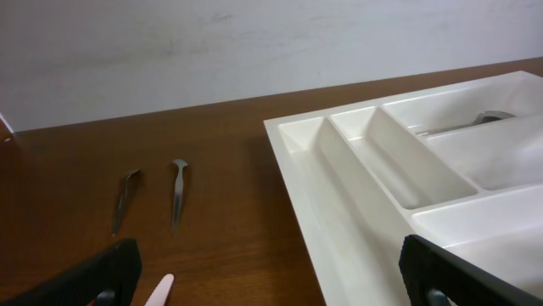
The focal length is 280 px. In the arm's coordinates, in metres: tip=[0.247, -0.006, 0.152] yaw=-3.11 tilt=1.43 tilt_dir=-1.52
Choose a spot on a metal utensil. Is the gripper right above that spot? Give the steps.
Metal utensil: at (178, 195)
Going straight down, the gripper lands: below the picture
Gap right in the picture ≈ -0.145 m
Gap up in the picture ≈ 0.212 m
Picture right, in the arm's axes = (cos(yaw), sin(yaw)) = (cos(-3.11), sin(-3.11)) = (-1.000, -0.032)
Picture up, in the arm's axes = (-sin(yaw), cos(yaw)) = (0.032, -1.000)
Move = gap right × picture right + gap up × picture up = -0.145 × (-1.000, -0.032) + 0.212 × (0.032, -1.000) = (0.152, -0.207) m
Goal = tip + move = (0.247, -0.006) + (0.152, -0.207) = (0.399, -0.213) m
Length of the move = √(0.152² + (-0.207)²) = 0.257 m
Lined up (within 0.02 m)? 0.257 ≥ 0.02, so no
